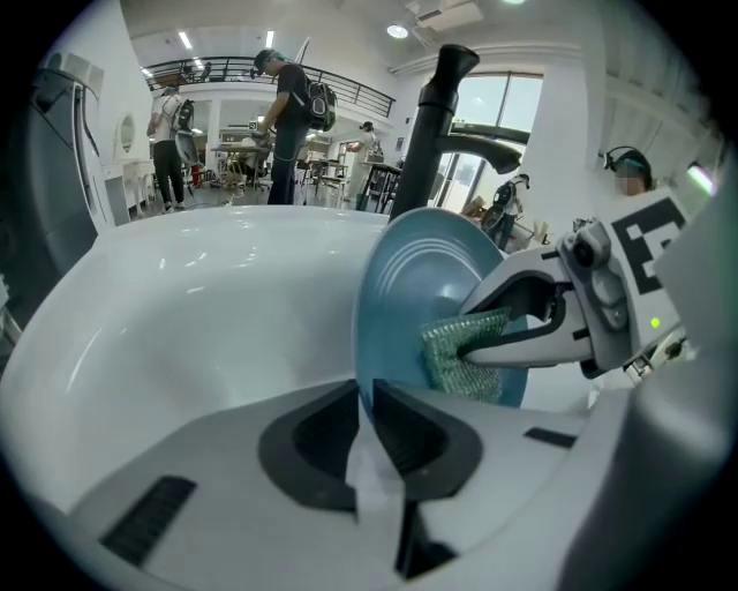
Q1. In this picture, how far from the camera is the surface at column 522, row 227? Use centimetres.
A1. 222.3 centimetres.

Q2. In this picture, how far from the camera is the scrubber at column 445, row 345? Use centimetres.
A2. 12.2 centimetres.

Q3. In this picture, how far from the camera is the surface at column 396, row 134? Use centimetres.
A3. 427.3 centimetres.

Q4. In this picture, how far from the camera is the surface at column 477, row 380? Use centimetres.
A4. 12.9 centimetres.

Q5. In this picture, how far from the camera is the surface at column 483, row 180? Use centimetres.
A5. 309.7 centimetres.

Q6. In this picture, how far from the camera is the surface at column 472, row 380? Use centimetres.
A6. 12.8 centimetres.

